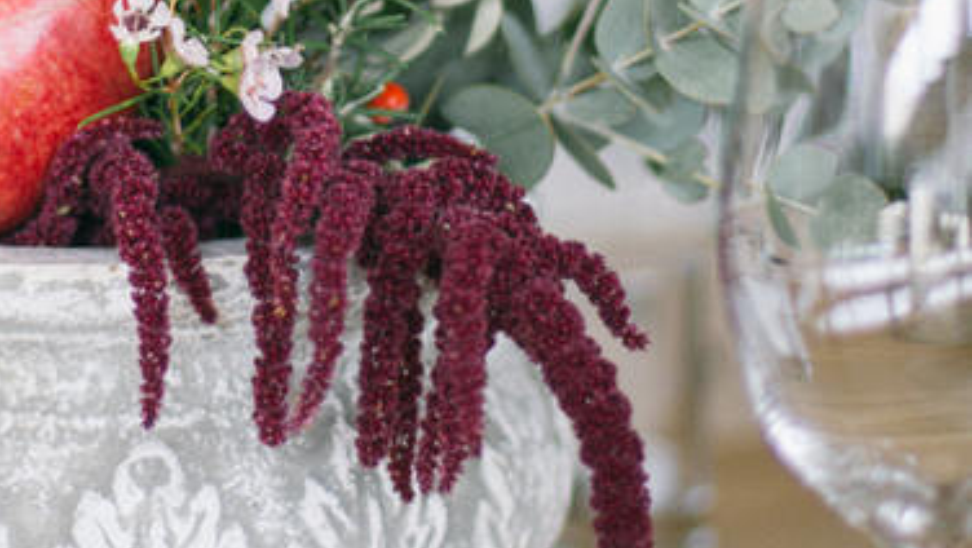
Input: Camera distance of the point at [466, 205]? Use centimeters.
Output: 98.5 cm
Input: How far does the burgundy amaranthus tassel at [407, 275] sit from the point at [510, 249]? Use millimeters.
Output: 25 mm
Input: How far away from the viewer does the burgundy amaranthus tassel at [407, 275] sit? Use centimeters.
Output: 98.7 cm
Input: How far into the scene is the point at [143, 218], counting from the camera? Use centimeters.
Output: 98.6 cm
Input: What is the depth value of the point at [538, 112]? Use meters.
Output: 1.079 m
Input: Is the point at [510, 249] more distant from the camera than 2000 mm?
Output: nope
